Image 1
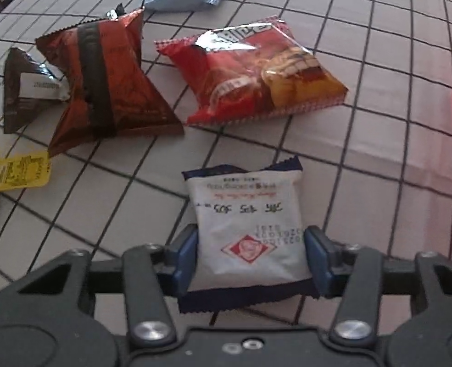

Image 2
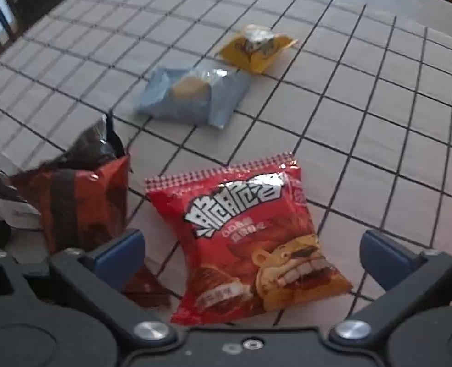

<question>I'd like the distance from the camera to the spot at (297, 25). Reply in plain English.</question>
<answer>The spot at (297, 25) lies at roughly 31.7 centimeters from the camera.</answer>
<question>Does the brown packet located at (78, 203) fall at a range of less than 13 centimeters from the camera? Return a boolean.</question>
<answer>false</answer>
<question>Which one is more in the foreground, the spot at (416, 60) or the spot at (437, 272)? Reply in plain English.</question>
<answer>For the spot at (416, 60) versus the spot at (437, 272), closer to the camera is the spot at (437, 272).</answer>
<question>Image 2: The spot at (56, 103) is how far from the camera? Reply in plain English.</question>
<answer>The distance between the lens and the spot at (56, 103) is 28.7 centimeters.</answer>
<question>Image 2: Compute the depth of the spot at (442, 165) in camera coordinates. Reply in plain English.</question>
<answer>Along the camera's viewing axis, the spot at (442, 165) is 22.8 centimeters out.</answer>
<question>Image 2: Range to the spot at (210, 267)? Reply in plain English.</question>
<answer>The z-distance from the camera to the spot at (210, 267) is 17.1 centimeters.</answer>
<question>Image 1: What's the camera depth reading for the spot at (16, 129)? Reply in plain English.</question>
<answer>The distance between the lens and the spot at (16, 129) is 24.2 centimeters.</answer>
